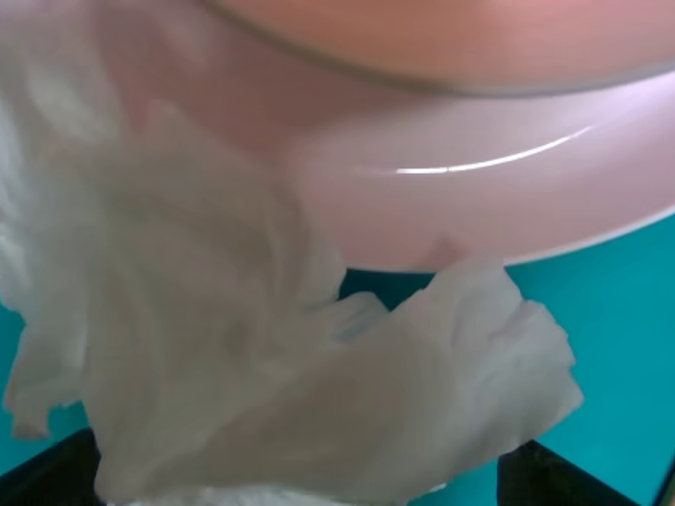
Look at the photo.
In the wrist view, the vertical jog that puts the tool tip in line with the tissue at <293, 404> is 19 mm up.
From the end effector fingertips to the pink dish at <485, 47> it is 82 mm.
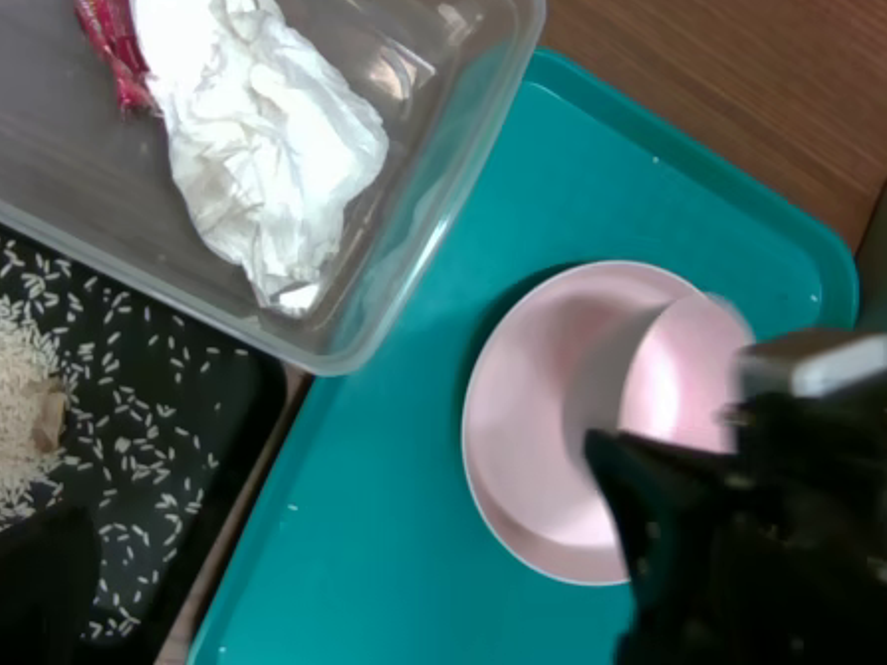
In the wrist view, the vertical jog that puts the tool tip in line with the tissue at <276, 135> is 13 mm up.
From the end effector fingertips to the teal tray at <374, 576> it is 289 mm.
